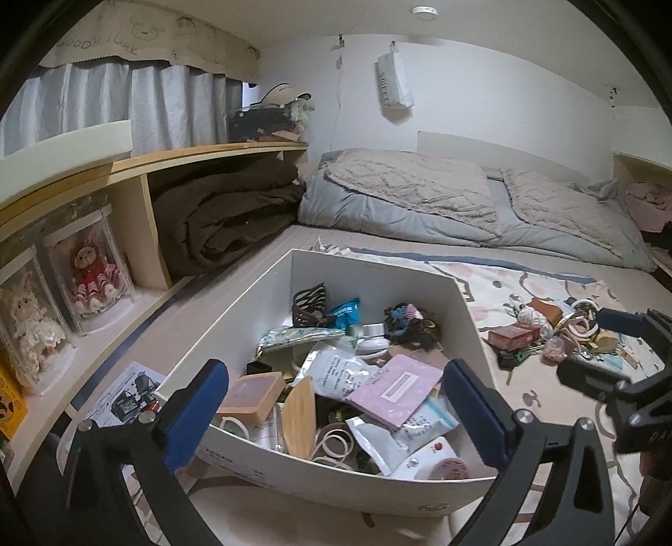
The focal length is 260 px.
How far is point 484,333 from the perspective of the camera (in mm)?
400

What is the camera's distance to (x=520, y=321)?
1.343 feet

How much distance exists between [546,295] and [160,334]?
0.853m

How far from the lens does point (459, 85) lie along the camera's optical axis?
2.846 ft

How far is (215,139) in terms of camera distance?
0.909 metres

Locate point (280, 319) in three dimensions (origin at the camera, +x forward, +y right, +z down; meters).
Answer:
(0.401, -0.085, 0.049)

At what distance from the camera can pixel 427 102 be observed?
0.963 meters

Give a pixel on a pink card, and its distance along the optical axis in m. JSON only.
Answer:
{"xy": [393, 389], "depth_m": 0.247}

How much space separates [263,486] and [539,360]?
1.451 feet

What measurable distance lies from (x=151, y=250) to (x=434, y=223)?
2.760 ft

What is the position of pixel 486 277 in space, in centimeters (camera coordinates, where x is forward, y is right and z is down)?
(55.2, 37.3, -2.6)

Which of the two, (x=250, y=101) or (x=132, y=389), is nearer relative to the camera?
(x=132, y=389)

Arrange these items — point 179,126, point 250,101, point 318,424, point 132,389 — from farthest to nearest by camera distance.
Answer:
point 250,101 > point 179,126 > point 132,389 > point 318,424

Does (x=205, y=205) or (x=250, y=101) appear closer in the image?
(x=205, y=205)

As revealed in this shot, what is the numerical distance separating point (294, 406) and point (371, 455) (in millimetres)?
88

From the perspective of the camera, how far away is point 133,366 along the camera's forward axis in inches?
12.09

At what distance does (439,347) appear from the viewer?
36.0 cm

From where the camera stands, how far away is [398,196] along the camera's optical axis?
85.4cm
